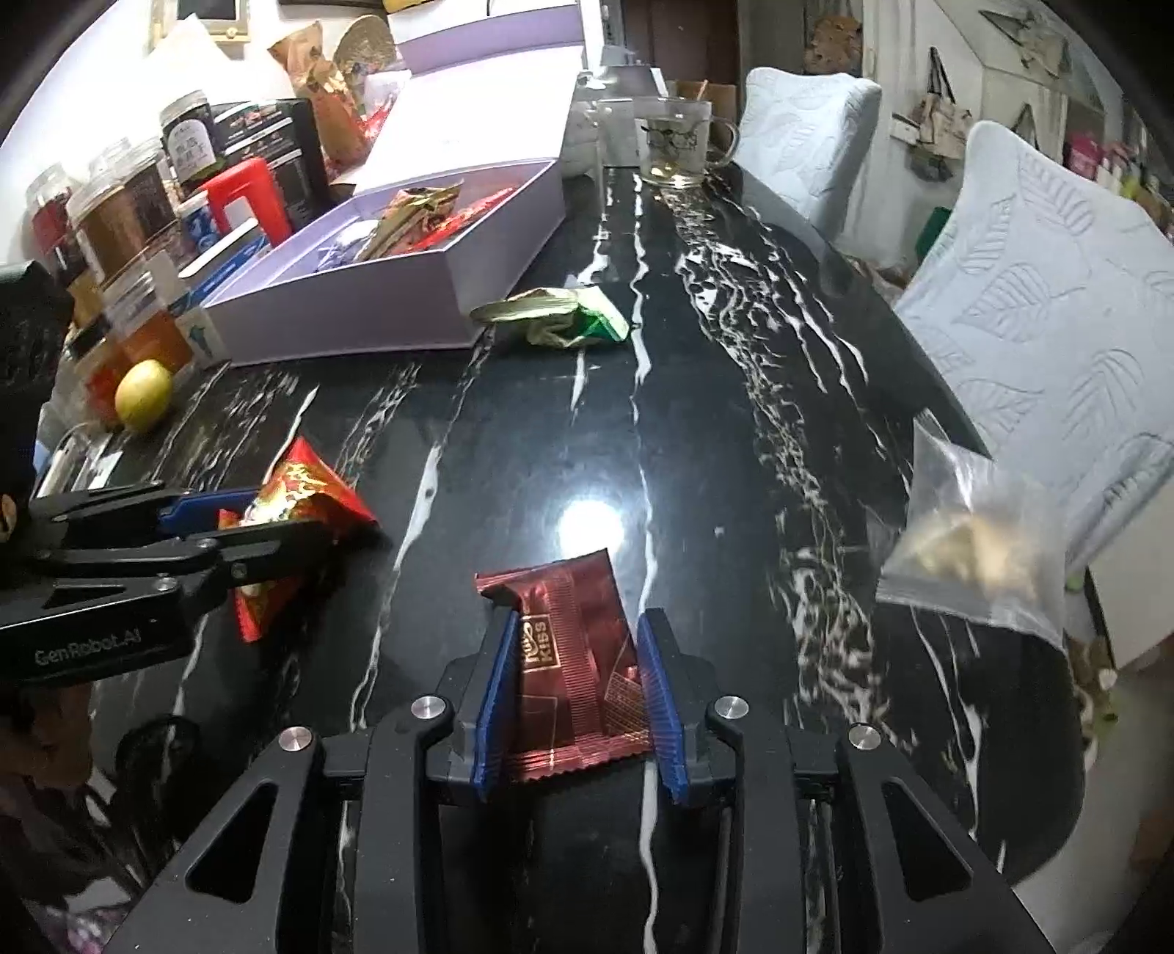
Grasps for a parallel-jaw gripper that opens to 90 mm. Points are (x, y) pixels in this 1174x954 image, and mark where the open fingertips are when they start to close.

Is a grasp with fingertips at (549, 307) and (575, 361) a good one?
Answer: Yes

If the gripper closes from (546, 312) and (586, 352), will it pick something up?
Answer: Yes

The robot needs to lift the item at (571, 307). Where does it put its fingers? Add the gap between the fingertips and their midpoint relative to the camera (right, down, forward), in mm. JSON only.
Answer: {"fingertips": [[526, 369], [602, 288]], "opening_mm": 86, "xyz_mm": [-4, -91, 219]}

